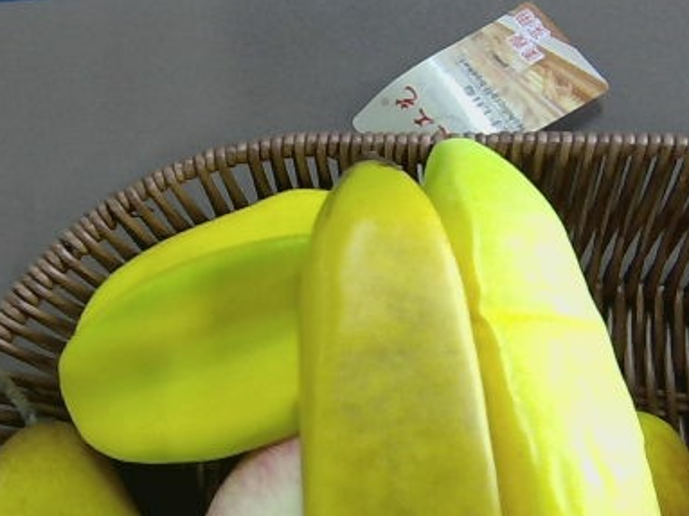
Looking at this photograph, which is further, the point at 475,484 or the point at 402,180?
the point at 402,180

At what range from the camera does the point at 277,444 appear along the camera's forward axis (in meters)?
0.202

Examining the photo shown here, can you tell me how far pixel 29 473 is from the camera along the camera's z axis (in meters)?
0.217

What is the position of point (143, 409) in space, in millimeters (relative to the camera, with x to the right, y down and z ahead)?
(-51, 38, 206)

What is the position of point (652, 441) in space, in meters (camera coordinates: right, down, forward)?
(0.076, 0.046, 0.213)

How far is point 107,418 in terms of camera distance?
208mm

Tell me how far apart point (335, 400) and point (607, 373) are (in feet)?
0.198

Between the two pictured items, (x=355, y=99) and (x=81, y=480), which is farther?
(x=355, y=99)

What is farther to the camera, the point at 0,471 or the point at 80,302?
the point at 80,302

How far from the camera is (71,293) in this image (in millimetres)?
245

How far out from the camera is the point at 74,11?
29.9 centimetres

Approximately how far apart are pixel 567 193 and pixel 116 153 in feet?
0.503

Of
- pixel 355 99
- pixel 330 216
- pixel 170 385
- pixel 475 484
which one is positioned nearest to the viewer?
pixel 475 484

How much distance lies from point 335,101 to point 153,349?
11.8cm

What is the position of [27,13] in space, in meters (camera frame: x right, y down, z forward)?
(-0.117, -0.091, 0.301)

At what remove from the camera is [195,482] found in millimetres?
226

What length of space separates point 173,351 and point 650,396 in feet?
0.461

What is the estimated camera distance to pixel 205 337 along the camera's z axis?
0.204 metres

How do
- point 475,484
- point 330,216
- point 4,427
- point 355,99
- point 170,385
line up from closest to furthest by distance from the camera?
point 475,484
point 330,216
point 170,385
point 4,427
point 355,99

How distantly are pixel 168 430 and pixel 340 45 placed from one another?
14.8 centimetres

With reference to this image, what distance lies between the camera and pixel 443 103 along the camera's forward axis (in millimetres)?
270

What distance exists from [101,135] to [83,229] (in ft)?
0.207

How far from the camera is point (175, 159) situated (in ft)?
0.941
